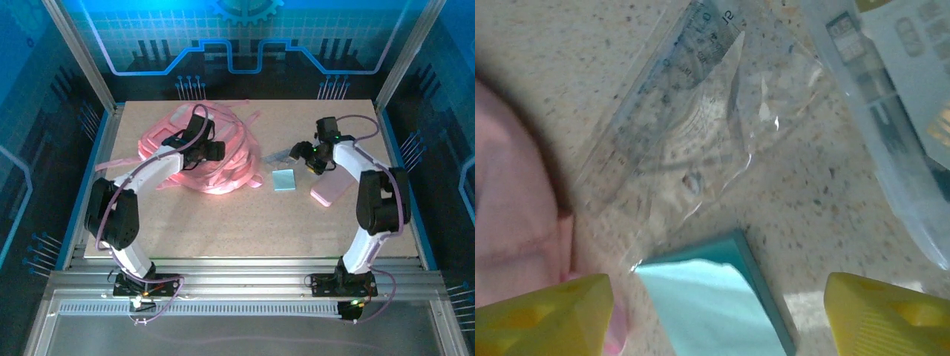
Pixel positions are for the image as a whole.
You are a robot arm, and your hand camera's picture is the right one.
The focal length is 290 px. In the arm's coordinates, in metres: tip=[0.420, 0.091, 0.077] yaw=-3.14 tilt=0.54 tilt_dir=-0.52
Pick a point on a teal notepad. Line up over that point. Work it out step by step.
Teal notepad: at (712, 304)
Going straight down, the gripper lands at: (774, 226)
Offset right in the image ≈ -0.031 m
Offset up in the image ≈ -0.048 m
Image right, in the arm's axes = (cos(yaw), sin(yaw)) = (cos(-3.14), sin(-3.14)) = (-1.000, -0.002)
Image up, in the arm's axes = (-sin(yaw), cos(yaw)) = (0.002, -1.000)
Move = offset right × image right + offset up × image up = -0.031 × (-1.000, -0.002) + (-0.048) × (0.002, -1.000) = (0.031, 0.048) m
Goal = tip + move = (0.420, 0.091) + (0.031, 0.048) = (0.451, 0.139) m
Distance to move = √(0.031² + 0.048²) = 0.057 m
Already lined up (within 0.02 m)? 0.057 ≥ 0.02, so no
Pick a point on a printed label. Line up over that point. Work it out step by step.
Printed label: at (913, 74)
Going straight down, the gripper lands at: (774, 226)
Offset right in the image ≈ 0.052 m
Offset up in the image ≈ 0.070 m
Image right, in the arm's axes = (cos(yaw), sin(yaw)) = (cos(-3.14), sin(-3.14)) = (-1.000, -0.002)
Image up, in the arm's axes = (-sin(yaw), cos(yaw)) = (0.002, -1.000)
Move = offset right × image right + offset up × image up = 0.052 × (-1.000, -0.002) + 0.070 × (0.002, -1.000) = (-0.052, -0.070) m
Goal = tip + move = (0.420, 0.091) + (-0.052, -0.070) = (0.368, 0.021) m
Distance to move = √((-0.052)² + (-0.070)²) = 0.087 m
Already lined up (within 0.02 m)? 0.087 ≥ 0.02, so no
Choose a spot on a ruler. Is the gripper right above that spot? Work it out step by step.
Ruler: at (675, 126)
Going straight down, the gripper lands at: (774, 226)
Offset right in the image ≈ -0.057 m
Offset up in the image ≈ 0.050 m
Image right, in the arm's axes = (cos(yaw), sin(yaw)) = (cos(-3.14), sin(-3.14)) = (-1.000, -0.002)
Image up, in the arm's axes = (-sin(yaw), cos(yaw)) = (0.002, -1.000)
Move = offset right × image right + offset up × image up = -0.057 × (-1.000, -0.002) + 0.050 × (0.002, -1.000) = (0.057, -0.050) m
Goal = tip + move = (0.420, 0.091) + (0.057, -0.050) = (0.477, 0.041) m
Distance to move = √(0.057² + (-0.050)²) = 0.076 m
Lined up (within 0.02 m)? 0.076 ≥ 0.02, so no
